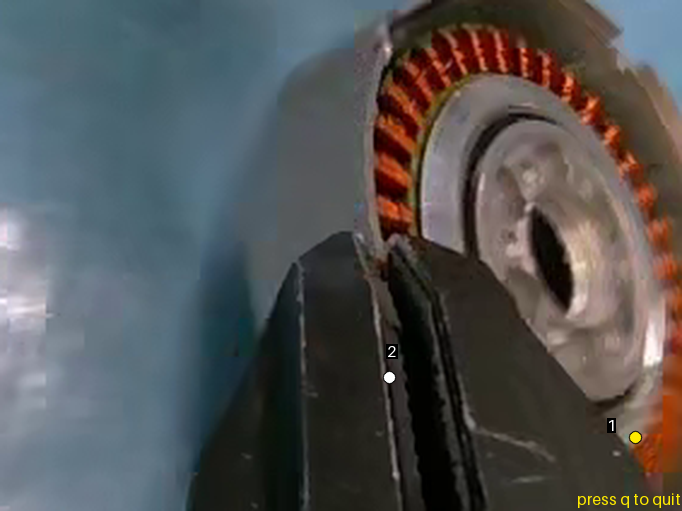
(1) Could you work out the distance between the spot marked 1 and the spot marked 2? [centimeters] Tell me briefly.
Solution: Estimated: 7.6cm.
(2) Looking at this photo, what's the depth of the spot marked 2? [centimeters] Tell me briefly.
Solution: 7.4cm or so.
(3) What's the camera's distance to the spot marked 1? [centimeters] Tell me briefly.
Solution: That's 13.8cm.
